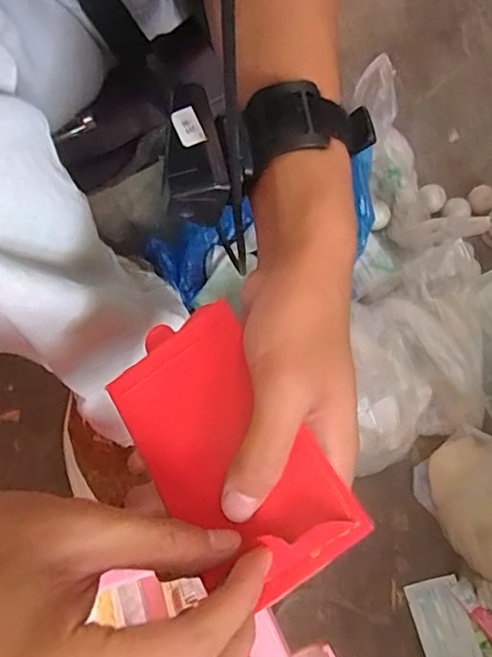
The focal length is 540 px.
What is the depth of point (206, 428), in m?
0.239
